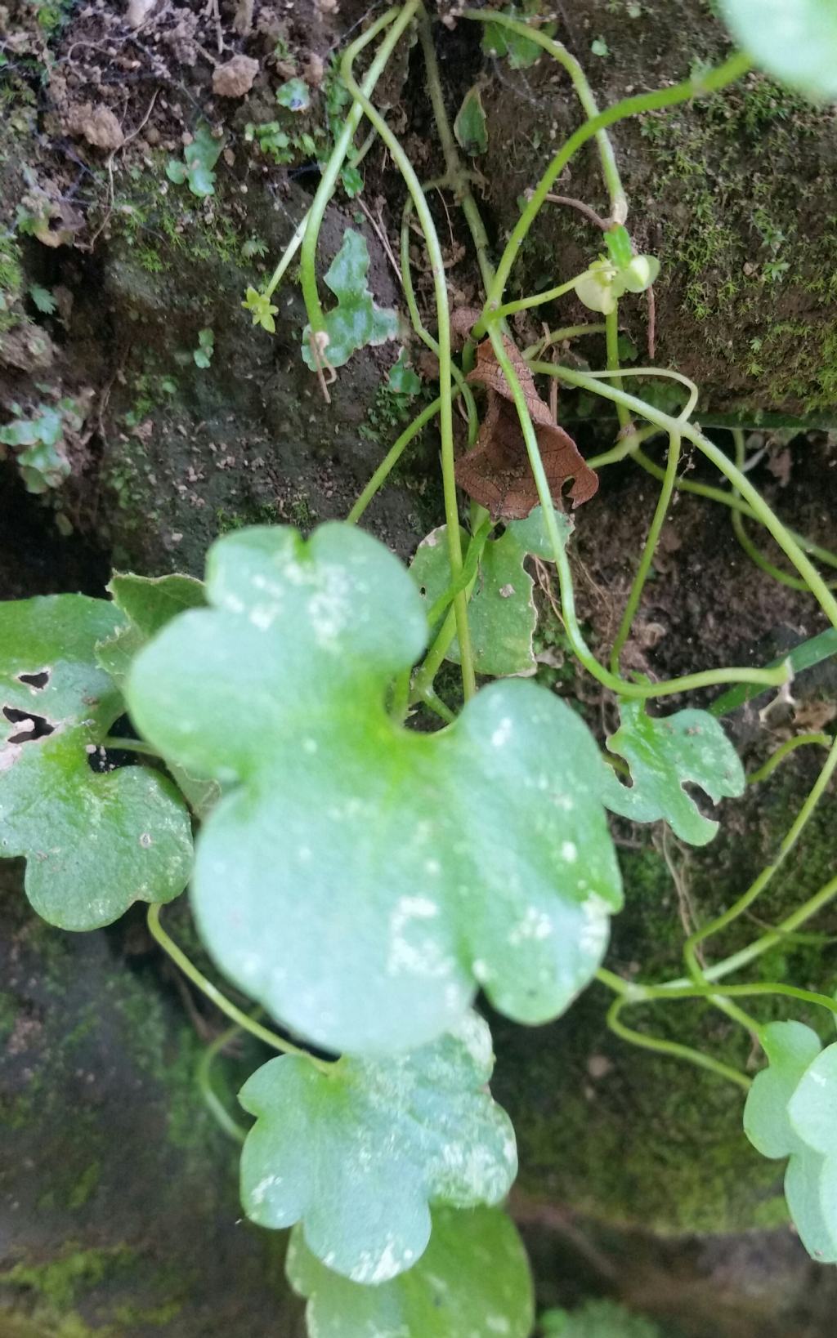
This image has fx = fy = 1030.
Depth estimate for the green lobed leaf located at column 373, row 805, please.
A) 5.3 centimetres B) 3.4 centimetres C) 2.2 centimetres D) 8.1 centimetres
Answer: D
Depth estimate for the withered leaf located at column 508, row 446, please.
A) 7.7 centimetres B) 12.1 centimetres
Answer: B
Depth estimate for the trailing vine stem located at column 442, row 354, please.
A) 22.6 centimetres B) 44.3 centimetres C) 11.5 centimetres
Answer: C
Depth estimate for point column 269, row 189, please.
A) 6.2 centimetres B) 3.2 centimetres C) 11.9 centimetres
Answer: C
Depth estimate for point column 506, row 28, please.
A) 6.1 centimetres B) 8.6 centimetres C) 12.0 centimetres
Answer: C
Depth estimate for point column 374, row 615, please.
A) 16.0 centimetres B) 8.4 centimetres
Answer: B
